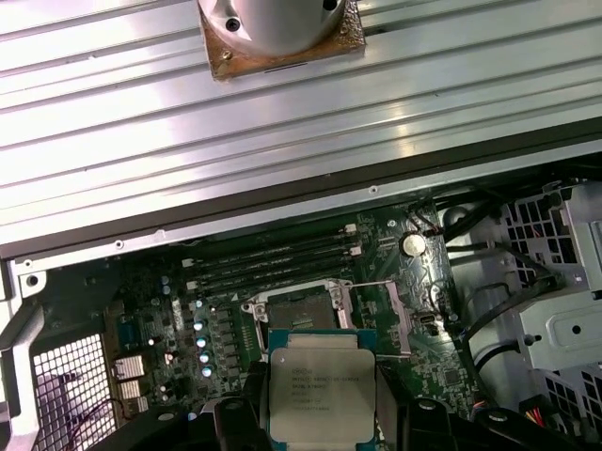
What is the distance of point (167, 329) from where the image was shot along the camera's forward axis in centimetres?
33.8

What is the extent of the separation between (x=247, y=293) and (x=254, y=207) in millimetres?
162

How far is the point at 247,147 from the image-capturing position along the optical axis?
373mm

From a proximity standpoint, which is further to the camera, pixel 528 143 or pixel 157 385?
pixel 157 385

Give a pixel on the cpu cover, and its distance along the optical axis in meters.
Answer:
(402, 320), 0.336 meters

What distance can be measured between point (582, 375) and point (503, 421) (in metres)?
0.26

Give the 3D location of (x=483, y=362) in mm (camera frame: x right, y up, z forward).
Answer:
(165, -120, 334)

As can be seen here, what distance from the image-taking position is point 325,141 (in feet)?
1.22

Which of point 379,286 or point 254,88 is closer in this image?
point 379,286

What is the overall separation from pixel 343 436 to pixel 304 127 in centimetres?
29.3

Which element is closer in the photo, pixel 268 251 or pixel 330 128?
pixel 268 251

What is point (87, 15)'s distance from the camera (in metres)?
0.38

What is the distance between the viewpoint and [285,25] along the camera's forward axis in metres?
0.33

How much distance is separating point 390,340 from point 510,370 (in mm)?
119

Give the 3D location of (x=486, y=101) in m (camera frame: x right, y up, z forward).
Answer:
(0.186, 0.129, 0.370)

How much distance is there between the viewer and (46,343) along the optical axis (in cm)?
24.1

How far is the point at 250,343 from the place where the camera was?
33.6cm

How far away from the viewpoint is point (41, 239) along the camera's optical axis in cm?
19.4
